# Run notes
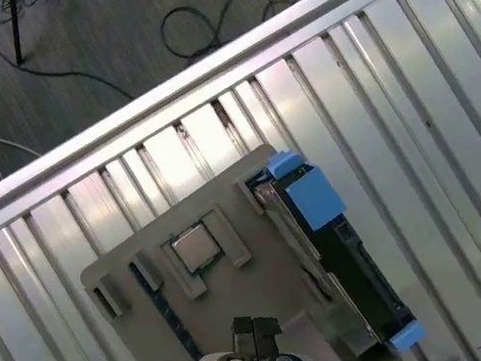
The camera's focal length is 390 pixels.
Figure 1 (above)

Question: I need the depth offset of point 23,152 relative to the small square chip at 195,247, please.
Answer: approximately 0.85 m

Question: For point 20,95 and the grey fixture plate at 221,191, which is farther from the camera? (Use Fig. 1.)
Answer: point 20,95

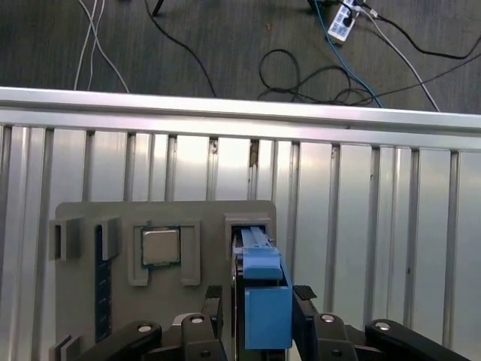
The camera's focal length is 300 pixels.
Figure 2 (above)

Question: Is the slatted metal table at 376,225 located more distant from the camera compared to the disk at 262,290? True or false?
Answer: true

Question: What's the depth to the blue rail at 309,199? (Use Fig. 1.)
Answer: approximately 0.20 m

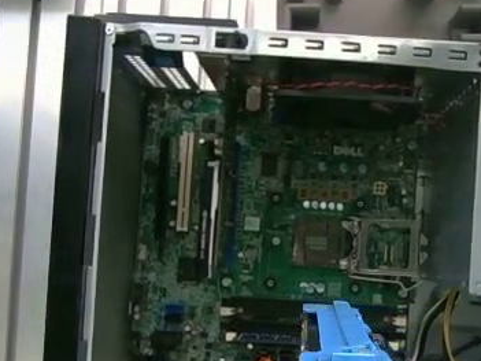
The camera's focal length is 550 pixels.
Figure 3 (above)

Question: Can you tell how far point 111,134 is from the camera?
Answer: approximately 0.37 m

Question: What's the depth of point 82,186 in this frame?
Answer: approximately 0.34 m

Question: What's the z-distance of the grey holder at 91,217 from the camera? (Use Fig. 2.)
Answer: approximately 0.28 m

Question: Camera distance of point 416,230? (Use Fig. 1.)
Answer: approximately 0.36 m

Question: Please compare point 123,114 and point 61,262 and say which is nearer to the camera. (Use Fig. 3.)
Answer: point 61,262

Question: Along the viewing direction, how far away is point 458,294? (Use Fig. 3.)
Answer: approximately 0.44 m

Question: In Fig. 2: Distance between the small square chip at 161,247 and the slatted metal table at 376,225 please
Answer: approximately 0.21 m

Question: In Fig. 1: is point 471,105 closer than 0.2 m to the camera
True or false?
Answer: false

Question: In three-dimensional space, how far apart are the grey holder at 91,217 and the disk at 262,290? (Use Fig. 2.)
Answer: approximately 0.21 m

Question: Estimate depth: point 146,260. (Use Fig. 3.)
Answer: approximately 0.49 m

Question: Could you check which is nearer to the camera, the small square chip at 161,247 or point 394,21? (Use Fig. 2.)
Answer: the small square chip at 161,247

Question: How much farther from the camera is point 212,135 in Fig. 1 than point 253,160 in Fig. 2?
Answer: 0.06 m

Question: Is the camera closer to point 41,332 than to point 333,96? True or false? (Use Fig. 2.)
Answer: true

